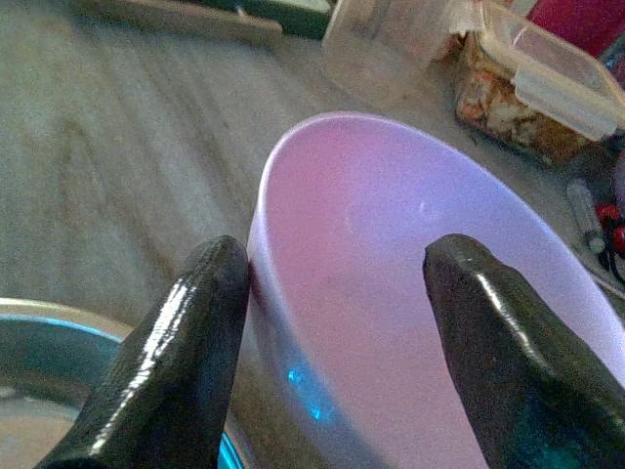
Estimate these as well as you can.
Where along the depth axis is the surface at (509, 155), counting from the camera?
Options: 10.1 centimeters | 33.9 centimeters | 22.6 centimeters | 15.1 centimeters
33.9 centimeters
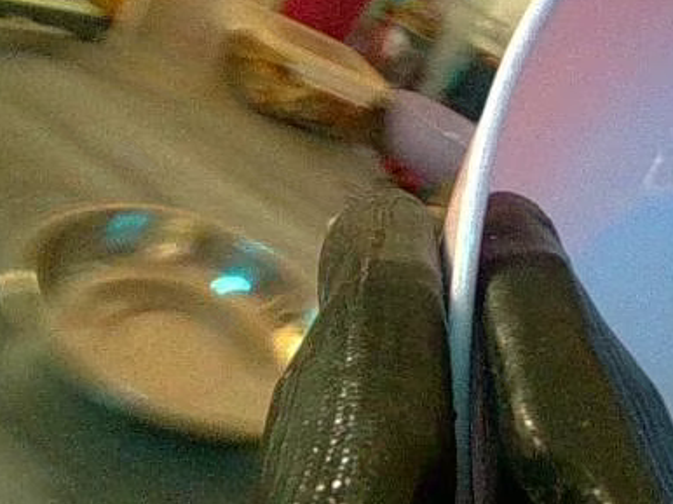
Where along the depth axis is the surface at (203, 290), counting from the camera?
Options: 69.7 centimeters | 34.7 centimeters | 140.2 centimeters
34.7 centimeters
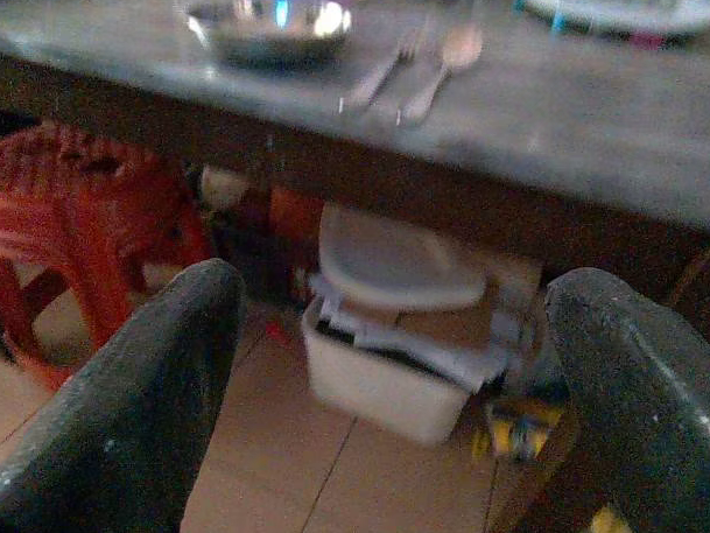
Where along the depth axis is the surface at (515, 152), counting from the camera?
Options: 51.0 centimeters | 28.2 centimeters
28.2 centimeters
